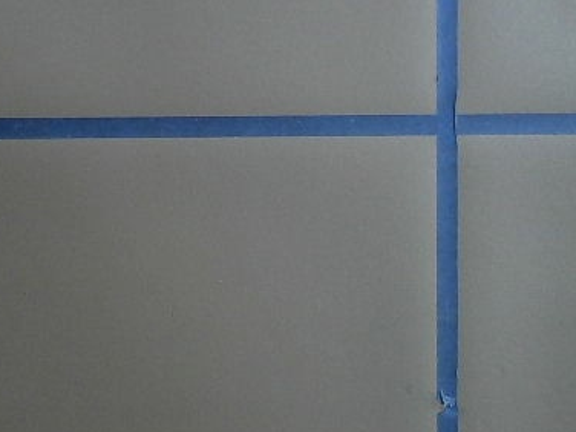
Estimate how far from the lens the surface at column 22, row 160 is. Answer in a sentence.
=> The surface at column 22, row 160 appears at a camera distance of 13.4 in.
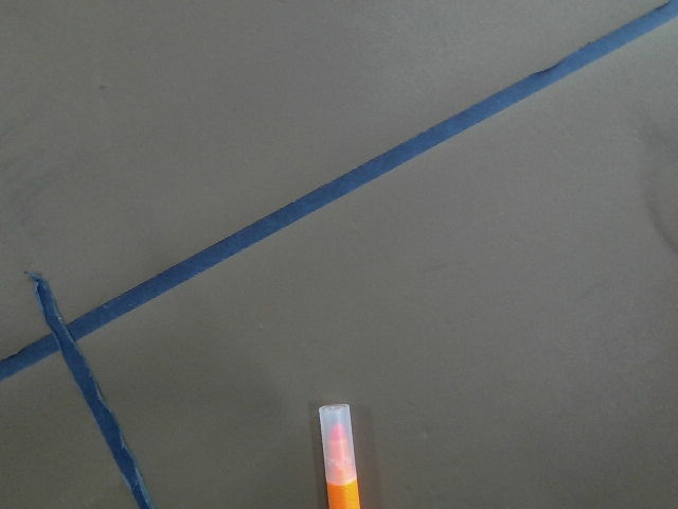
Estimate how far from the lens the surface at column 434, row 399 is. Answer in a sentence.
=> The surface at column 434, row 399 appears at a camera distance of 10.2 in.
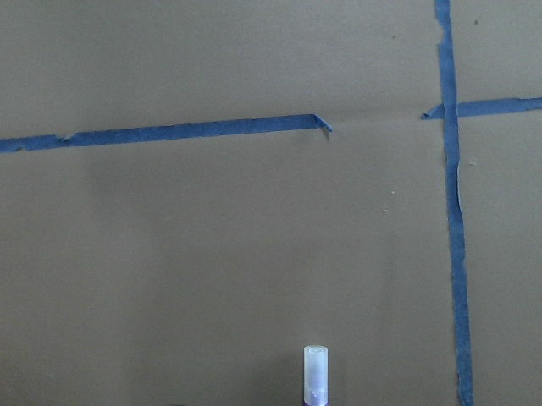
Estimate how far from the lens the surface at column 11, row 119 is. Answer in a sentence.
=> The surface at column 11, row 119 appears at a camera distance of 10.9 in.
